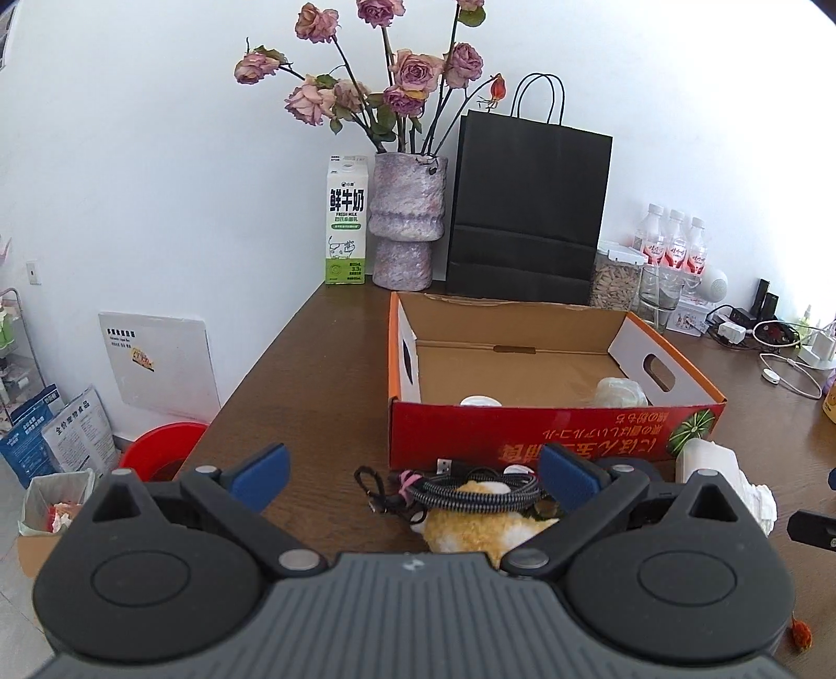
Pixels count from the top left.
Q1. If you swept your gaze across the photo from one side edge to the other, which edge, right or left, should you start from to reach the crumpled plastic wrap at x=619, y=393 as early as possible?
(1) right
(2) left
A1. 1

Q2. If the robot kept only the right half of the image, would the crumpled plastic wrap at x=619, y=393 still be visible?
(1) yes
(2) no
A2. 1

